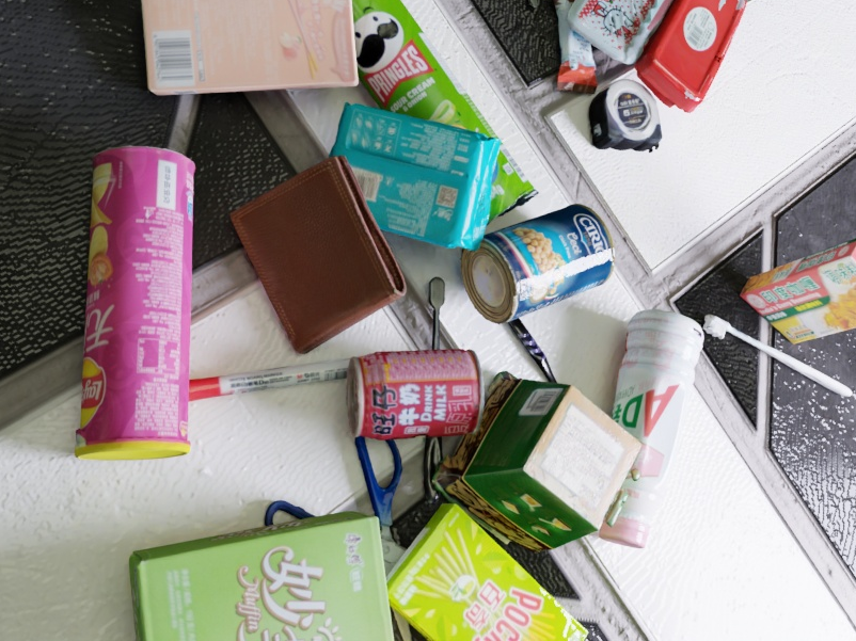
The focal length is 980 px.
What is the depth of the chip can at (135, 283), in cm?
67.9
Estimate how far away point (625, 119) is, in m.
0.920
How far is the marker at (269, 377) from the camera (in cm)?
73.4
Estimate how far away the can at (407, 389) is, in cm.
73.9
